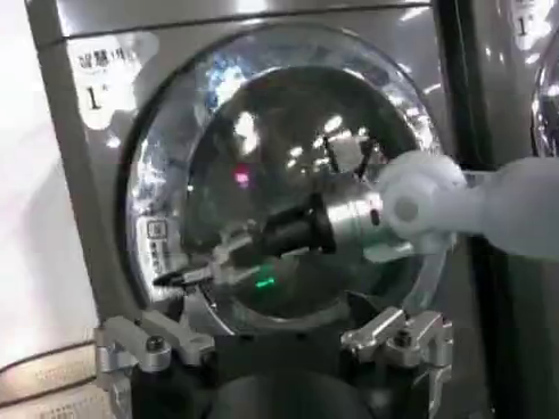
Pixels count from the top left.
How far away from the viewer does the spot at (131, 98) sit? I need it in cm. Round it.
52
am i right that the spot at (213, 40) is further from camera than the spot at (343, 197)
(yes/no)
yes
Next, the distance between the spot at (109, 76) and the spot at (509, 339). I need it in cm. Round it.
87
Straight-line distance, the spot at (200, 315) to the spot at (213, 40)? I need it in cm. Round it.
40
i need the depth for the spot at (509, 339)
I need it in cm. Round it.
78
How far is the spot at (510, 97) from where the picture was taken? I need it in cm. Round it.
73
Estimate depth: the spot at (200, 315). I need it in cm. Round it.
53
